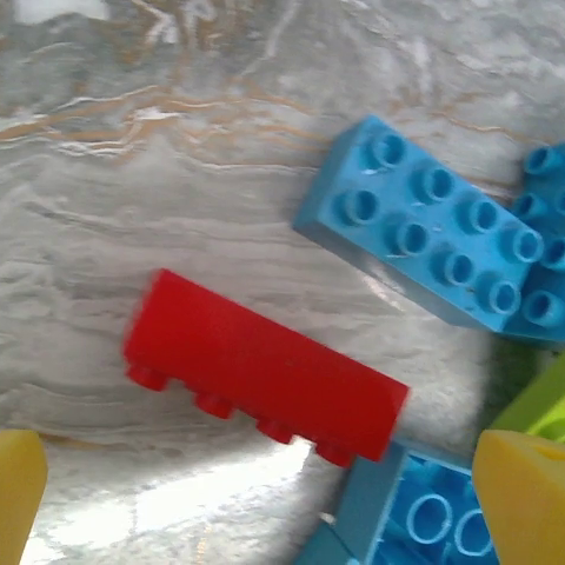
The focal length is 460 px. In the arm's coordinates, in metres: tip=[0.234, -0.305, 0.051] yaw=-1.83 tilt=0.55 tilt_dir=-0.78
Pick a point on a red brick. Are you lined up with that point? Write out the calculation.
Red brick: pixel (264, 379)
Spot straight below the gripper: (220, 413)
Offset right in the image ≈ 0.003 m
Offset up in the image ≈ 0.014 m
Image right, in the arm's axes = (cos(yaw), sin(yaw)) = (cos(-1.83), sin(-1.83)) = (-0.256, -0.967)
Image up, in the arm's axes = (-sin(yaw), cos(yaw)) = (0.967, -0.256)
Move = offset right * image right + offset up * image up = 0.003 * (-0.256, -0.967) + 0.014 * (0.967, -0.256) = (0.013, -0.006) m
Target = tip + move = (0.234, -0.305) + (0.013, -0.006) = (0.247, -0.311) m
Length of the move = sqrt(0.013^2 + (-0.006)^2) = 0.014 m
Lined up (within 0.02 m)? 0.014 < 0.02, so yes
